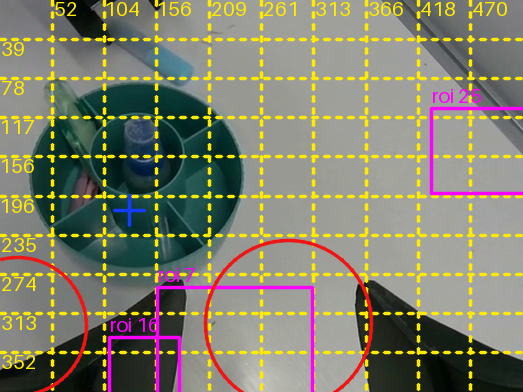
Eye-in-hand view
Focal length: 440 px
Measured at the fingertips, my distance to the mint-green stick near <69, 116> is 23.5 cm.
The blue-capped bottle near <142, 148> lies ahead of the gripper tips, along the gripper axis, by 12.1 cm.
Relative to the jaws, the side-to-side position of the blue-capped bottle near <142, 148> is 7.5 cm left.
